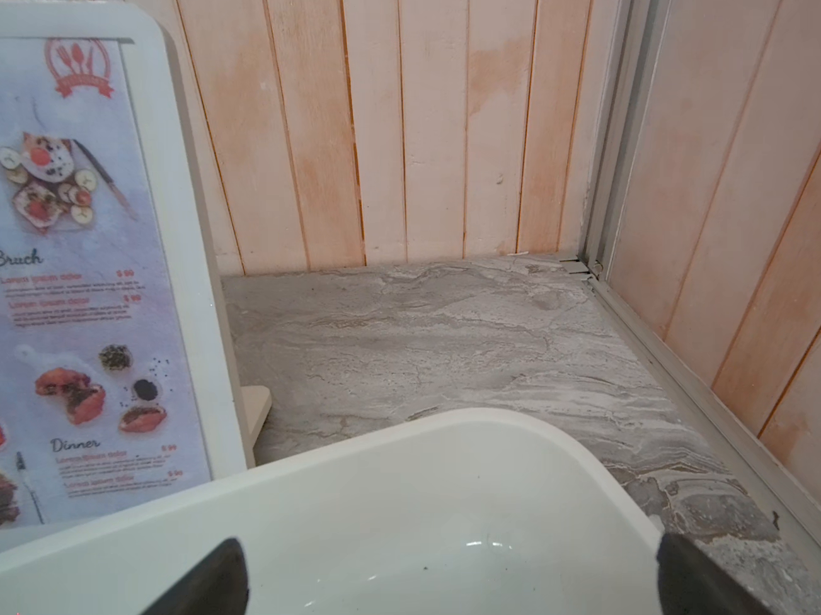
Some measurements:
Input: Which way must you shift to be aligned with the menu holder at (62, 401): left or right? Answer in a sentence.
Output: Relative to the gripper, the menu holder is on the left.
Input: how far is the menu holder in front of gripper along the direction its pointing
No need to be exact. Answer in a sentence.
Output: Ignoring sideways offset, the menu holder is ahead of the fingertips along the gripper's axis by 0.09 m.
